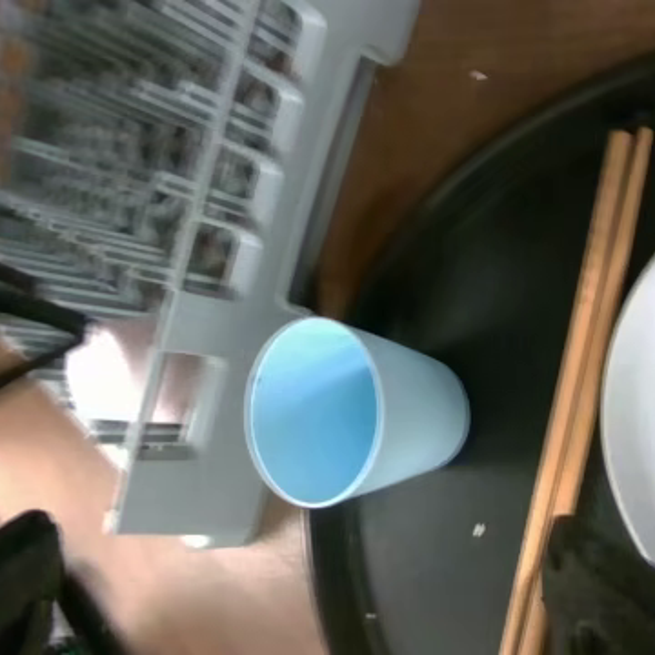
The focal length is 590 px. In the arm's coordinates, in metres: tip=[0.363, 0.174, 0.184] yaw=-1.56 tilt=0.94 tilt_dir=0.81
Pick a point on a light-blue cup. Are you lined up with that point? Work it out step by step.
Light-blue cup: pixel (357, 403)
Going straight down, the gripper lands at: (626, 481)
Gap right in the image ≈ -0.113 m
Gap up in the image ≈ 0.031 m
Image right, in the arm's axes = (cos(yaw), sin(yaw)) = (cos(-1.56), sin(-1.56)) = (0.011, -1.000)
Image up, in the arm's axes = (-sin(yaw), cos(yaw)) = (1.000, 0.011)
Move = gap right × image right + gap up × image up = -0.113 × (0.011, -1.000) + 0.031 × (1.000, 0.011) = (0.030, 0.113) m
Goal = tip + move = (0.363, 0.174) + (0.030, 0.113) = (0.393, 0.287) m
Distance to move = √(0.030² + 0.113²) = 0.117 m
Lined up (within 0.02 m)? 0.117 ≥ 0.02, so no
